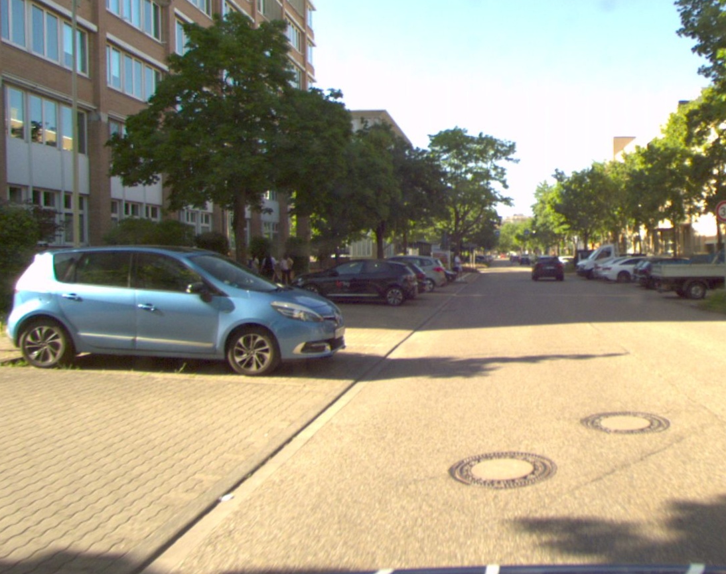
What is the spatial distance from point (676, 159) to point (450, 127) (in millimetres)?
25282

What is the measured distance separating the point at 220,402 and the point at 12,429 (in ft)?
6.17

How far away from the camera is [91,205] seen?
28.2 m

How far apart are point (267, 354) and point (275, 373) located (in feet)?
0.87

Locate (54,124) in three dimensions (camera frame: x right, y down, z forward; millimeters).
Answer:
(-11467, -6389, 26566)

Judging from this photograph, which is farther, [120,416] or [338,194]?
[338,194]

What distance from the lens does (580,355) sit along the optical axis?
9071 millimetres

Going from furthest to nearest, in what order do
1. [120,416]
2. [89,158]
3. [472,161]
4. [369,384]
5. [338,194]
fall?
[472,161]
[89,158]
[338,194]
[369,384]
[120,416]

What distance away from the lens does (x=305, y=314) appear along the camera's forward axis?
8.55 m

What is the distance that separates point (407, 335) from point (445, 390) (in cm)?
544

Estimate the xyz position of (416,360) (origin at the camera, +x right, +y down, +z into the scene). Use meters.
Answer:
(0.99, 1.20, 10.06)

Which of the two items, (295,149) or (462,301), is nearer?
(295,149)

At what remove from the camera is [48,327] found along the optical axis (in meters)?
8.73

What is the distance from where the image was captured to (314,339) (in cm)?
824

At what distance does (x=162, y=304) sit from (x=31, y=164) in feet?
64.4

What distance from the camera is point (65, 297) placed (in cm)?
879

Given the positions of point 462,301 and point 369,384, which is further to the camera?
point 462,301

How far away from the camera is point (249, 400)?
24.7ft

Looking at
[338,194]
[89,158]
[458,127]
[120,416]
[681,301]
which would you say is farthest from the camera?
[458,127]

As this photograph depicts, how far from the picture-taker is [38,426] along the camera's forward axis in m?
6.58

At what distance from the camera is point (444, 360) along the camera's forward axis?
393 inches

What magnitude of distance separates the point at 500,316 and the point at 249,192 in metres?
10.4

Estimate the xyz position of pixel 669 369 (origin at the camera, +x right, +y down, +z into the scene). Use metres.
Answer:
(4.18, 1.14, 7.54)
